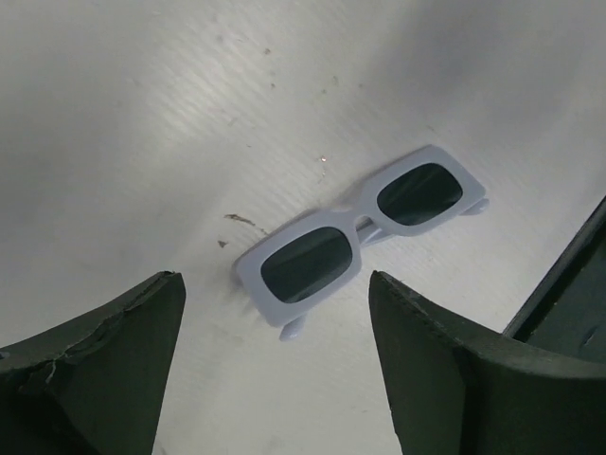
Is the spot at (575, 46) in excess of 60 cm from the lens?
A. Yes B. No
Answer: B
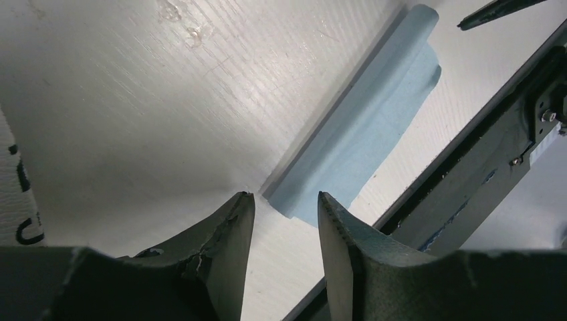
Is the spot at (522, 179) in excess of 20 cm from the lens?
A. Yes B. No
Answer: A
